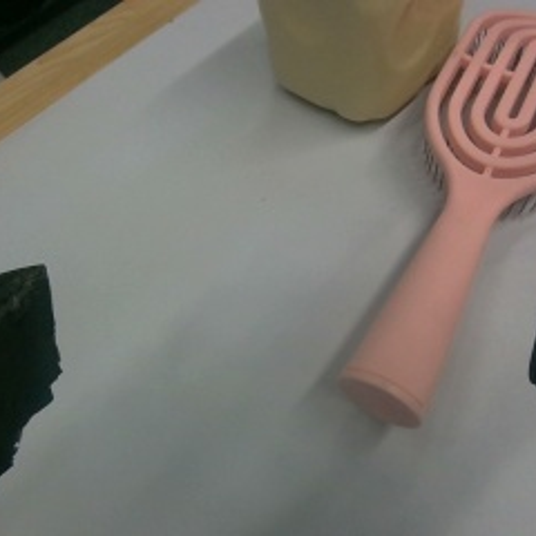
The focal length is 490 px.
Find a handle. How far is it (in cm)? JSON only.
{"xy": [391, 374], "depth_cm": 15.5}
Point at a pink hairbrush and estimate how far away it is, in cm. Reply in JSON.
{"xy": [528, 88], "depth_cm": 21.6}
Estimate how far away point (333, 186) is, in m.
0.244
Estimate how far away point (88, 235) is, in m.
0.260
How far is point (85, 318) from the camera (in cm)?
23.3
